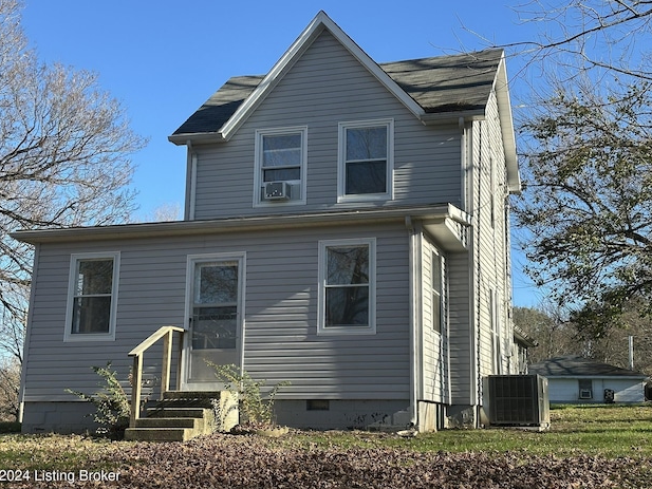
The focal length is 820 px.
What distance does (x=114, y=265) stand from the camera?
1463 cm

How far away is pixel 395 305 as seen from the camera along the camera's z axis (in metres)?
13.2

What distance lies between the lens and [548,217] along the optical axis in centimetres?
2193

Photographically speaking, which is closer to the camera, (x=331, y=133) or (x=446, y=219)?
(x=446, y=219)

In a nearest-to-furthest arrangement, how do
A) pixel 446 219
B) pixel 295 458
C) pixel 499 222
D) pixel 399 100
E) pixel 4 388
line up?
pixel 295 458
pixel 446 219
pixel 399 100
pixel 499 222
pixel 4 388

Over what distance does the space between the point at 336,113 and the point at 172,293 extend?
489 centimetres

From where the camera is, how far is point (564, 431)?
45.9 feet

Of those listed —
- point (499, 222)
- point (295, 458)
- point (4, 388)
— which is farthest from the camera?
point (4, 388)

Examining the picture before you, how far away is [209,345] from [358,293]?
276cm

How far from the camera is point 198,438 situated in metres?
11.4

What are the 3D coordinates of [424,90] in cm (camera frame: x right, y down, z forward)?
(200, -314, 1669)

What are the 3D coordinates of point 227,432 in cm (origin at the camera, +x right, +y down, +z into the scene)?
(-148, 282, 1232)

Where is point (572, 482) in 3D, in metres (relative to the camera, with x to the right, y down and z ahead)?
(2.23, 2.15, 7.43)

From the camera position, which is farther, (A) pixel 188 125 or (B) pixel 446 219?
(A) pixel 188 125

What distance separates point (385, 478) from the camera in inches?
306

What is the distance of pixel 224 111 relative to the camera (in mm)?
17544

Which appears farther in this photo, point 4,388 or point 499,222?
point 4,388

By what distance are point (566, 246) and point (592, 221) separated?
1793mm

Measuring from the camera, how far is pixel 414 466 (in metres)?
8.47

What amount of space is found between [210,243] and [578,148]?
6.27 m

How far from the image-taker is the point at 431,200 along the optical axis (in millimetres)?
15340

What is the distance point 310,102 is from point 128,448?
8407 millimetres

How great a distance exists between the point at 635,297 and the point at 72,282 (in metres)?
13.5
